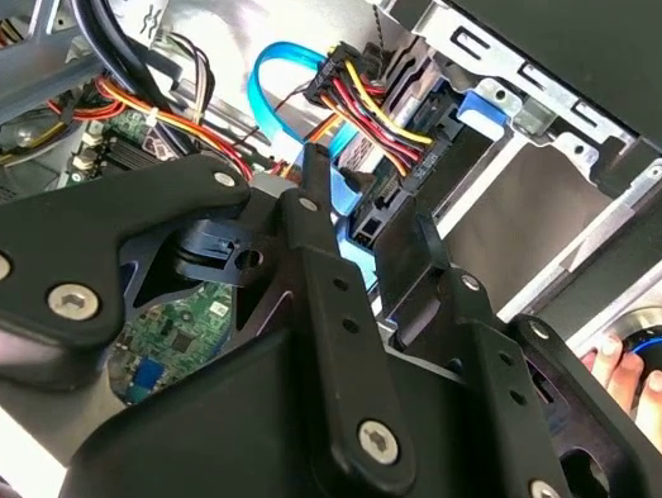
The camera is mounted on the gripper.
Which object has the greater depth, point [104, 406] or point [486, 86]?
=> Point [486, 86]
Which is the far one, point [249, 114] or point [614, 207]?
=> Point [249, 114]
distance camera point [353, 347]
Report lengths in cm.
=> About 7.9 cm
